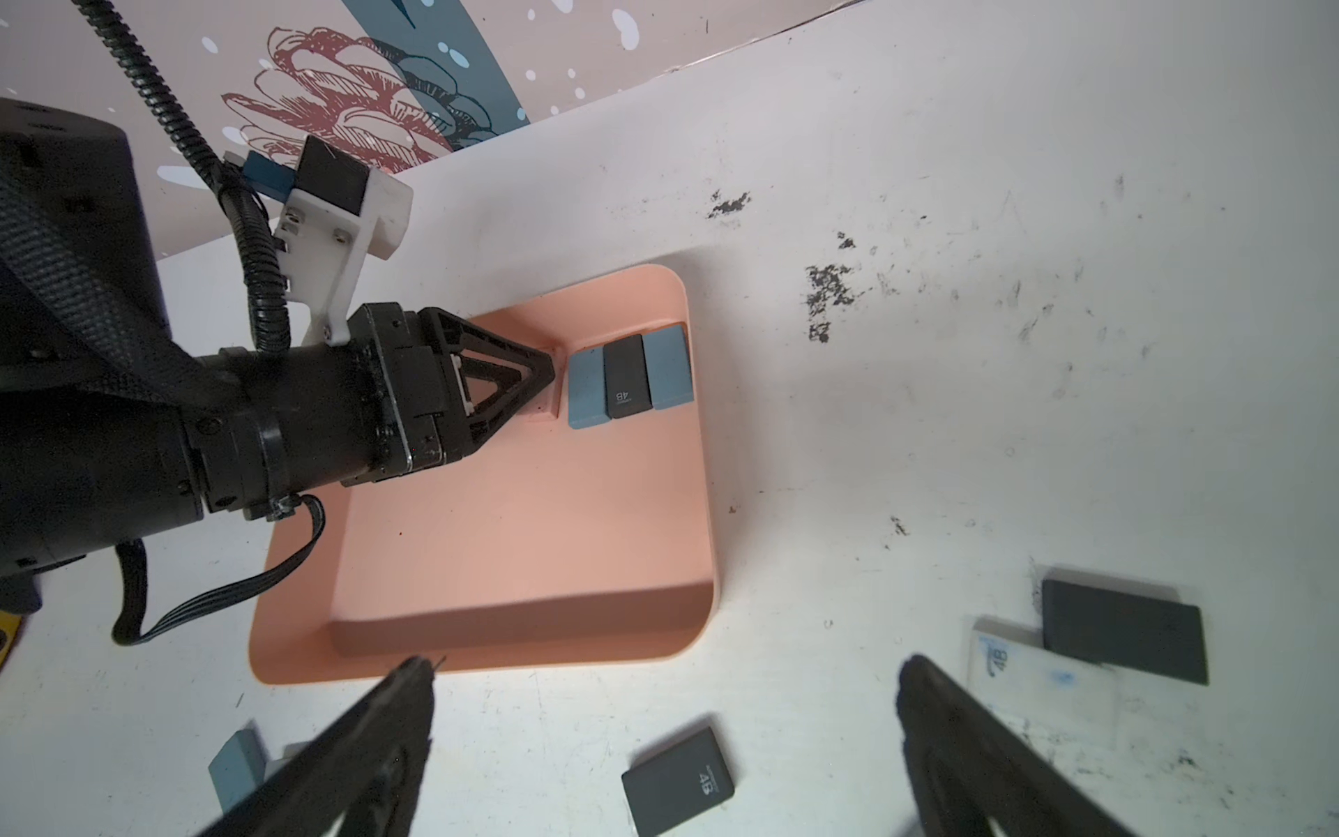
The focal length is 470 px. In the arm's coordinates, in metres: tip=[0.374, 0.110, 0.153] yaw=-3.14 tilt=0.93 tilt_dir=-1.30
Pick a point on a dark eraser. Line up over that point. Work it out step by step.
Dark eraser: pixel (677, 778)
Going straight down, the gripper lands at: (769, 660)
Error right in the image ~ -0.042 m
Error up in the image ~ -0.044 m
Image right, in the arm's axes = (cos(yaw), sin(yaw)) = (cos(-3.14), sin(-3.14)) = (-1.000, -0.002)
Image up, in the arm's axes = (-sin(yaw), cos(yaw)) = (0.002, -1.000)
Move = error right * image right + error up * image up = -0.042 * (-1.000, -0.002) + (-0.044) * (0.002, -1.000) = (0.042, 0.044) m
New position = tip + move = (0.374, 0.110) + (0.042, 0.044) = (0.416, 0.154) m
Length of the move = sqrt(0.042**2 + 0.044**2) = 0.061 m
Lined up already (within 0.02 m)? 0.061 >= 0.02, so no
